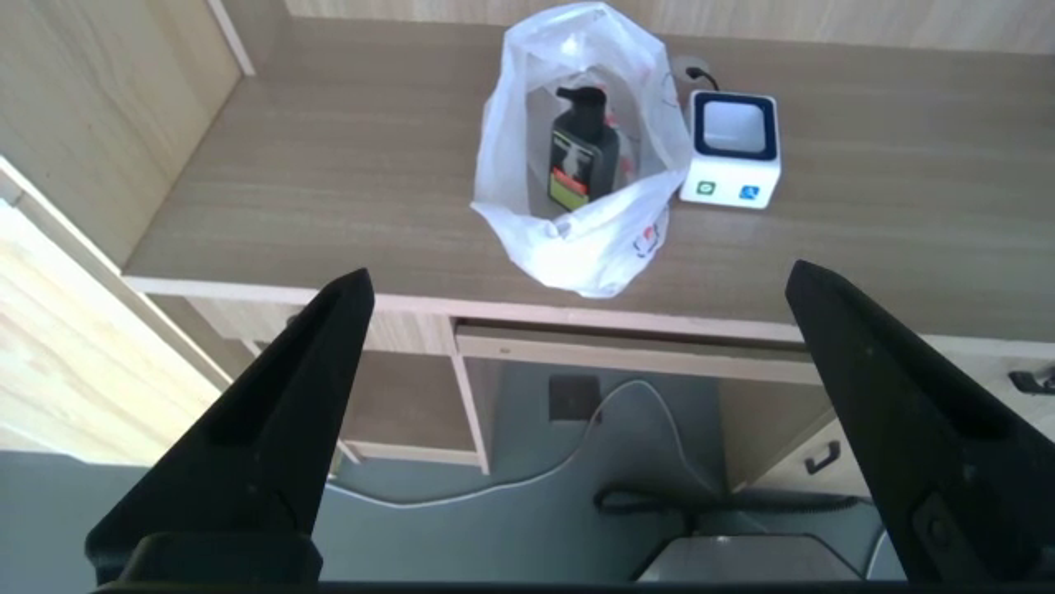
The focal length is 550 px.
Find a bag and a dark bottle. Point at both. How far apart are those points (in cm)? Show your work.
Bag: at (577, 47), depth ~ 61.4 cm
Dark bottle: at (584, 142), depth ~ 48.8 cm
Gap in the image plane ~ 14.6 cm
Depth gap = 61.4 - 48.8 = 12.6 cm
Total distance = sqrt(gap in the image plane**2 + depth gap**2) = sqrt(14.6**2 + 12.6**2) = 19.3 cm
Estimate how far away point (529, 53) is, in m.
0.578
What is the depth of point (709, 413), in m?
1.164
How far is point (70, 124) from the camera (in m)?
0.463
